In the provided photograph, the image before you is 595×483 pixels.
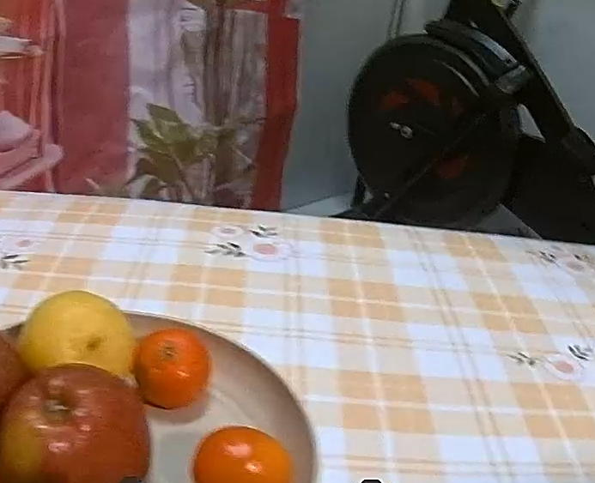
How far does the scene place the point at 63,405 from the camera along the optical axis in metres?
0.22

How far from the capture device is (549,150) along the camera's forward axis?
1.29m

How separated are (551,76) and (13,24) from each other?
1.31m

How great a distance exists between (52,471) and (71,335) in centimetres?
7.5

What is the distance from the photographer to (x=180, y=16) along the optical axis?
2.821 feet

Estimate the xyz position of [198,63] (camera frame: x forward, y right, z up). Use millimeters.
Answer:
(921, -141, 267)

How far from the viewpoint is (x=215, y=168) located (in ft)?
3.37

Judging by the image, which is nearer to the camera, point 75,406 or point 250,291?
point 75,406

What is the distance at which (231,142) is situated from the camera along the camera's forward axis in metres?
1.04

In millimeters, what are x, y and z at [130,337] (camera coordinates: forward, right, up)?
(290, -78, -44)

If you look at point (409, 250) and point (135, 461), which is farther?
point (409, 250)

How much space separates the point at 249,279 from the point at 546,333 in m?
0.21

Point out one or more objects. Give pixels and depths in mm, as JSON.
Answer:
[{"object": "lemon", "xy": [77, 329], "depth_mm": 272}, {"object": "plate", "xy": [262, 377], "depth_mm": 309}, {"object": "table", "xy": [476, 342], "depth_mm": 403}]

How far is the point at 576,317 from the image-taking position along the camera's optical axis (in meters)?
0.45

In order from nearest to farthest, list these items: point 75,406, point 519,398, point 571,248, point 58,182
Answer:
point 75,406, point 519,398, point 571,248, point 58,182

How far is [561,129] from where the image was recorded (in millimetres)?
1259

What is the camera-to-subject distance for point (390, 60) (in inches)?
59.54

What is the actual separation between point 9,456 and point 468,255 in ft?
1.33
